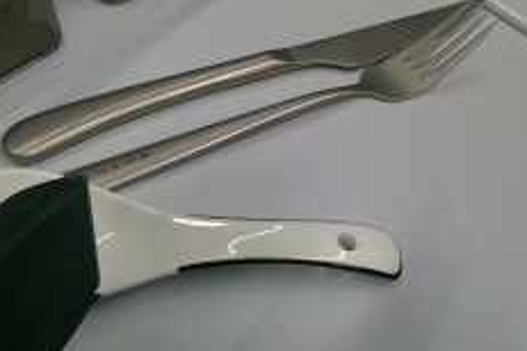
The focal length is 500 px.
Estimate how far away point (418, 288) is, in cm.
15.5
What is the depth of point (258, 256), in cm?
15.3
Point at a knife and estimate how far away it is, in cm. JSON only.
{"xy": [44, 133], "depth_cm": 17.6}
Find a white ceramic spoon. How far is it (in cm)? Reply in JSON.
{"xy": [156, 245], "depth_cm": 15.0}
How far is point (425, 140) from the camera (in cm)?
19.7
